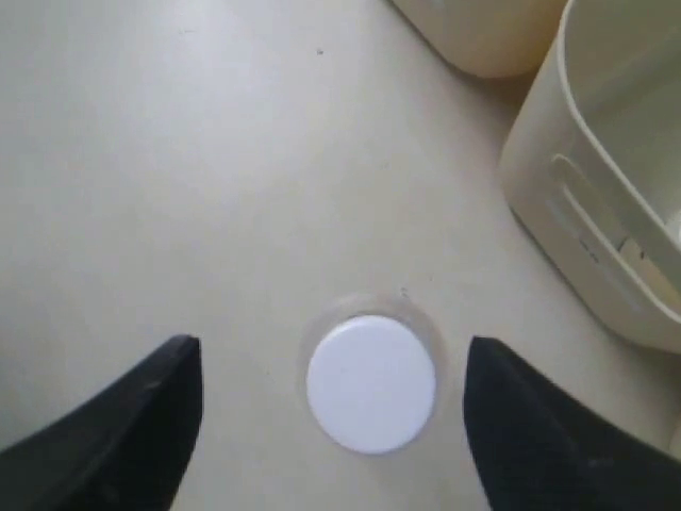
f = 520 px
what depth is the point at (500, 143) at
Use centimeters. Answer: 32.3 centimeters
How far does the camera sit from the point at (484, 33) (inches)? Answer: 10.6 inches
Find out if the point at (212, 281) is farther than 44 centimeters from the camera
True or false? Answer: False
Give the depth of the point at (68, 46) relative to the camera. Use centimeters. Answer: 36.8 centimeters
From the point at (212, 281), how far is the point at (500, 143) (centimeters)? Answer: 19.7 centimeters
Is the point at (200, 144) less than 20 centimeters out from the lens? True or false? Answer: False
